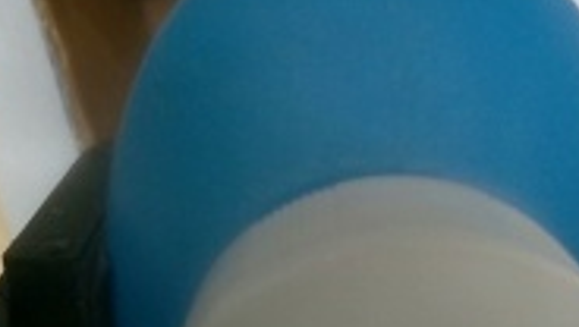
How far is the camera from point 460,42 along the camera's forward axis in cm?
8.1

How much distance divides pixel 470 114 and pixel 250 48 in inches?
1.04

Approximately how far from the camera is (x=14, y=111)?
47.7cm

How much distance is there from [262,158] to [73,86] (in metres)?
0.248

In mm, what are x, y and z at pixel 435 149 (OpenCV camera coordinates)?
(16, -2, 76)

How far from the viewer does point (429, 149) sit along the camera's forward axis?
0.075 meters

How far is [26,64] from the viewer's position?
1.533 ft

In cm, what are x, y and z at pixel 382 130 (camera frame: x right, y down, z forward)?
(1.0, -0.4, 7.6)

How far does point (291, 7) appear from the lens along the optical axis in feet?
0.267

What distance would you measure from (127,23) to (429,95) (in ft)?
1.149

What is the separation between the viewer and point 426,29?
0.080 metres

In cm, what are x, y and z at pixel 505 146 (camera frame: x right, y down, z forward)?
(2.4, -0.2, 7.8)

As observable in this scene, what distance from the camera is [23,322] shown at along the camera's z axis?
0.253 ft

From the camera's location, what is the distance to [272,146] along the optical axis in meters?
0.076

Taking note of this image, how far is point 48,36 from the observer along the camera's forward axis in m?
0.293
